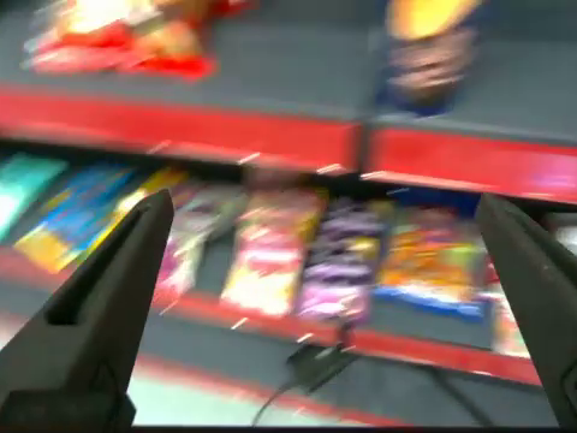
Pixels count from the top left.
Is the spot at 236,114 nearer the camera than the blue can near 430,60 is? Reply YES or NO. NO
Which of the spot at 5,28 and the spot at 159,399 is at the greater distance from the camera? spot at 159,399
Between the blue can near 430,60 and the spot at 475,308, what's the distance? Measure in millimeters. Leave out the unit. 460
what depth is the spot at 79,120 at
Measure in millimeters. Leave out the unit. 392
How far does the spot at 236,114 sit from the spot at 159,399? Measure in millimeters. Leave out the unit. 947
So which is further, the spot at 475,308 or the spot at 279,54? spot at 475,308
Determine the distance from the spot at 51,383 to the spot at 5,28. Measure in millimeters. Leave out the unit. 543
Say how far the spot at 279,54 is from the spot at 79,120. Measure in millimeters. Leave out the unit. 205
